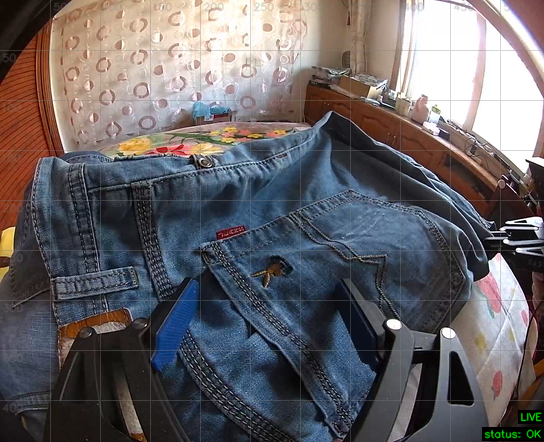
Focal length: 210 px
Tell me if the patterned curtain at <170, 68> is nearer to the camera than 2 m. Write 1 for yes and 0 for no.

1

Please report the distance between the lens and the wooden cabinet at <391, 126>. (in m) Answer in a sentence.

Its depth is about 1.094 m.

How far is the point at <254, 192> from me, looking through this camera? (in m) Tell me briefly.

Around 0.153 m.

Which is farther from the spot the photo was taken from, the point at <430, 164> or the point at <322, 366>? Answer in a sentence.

That would be the point at <430, 164>.

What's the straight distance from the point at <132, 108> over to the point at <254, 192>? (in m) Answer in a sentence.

It's about 1.777 m.

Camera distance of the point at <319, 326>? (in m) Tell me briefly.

Looks like 0.097 m.

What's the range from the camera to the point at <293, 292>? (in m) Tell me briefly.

Roughly 0.108 m from the viewpoint.

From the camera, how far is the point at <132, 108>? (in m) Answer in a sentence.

It's about 1.221 m away.

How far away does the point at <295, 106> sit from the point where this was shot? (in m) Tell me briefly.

Depth: 1.772 m.

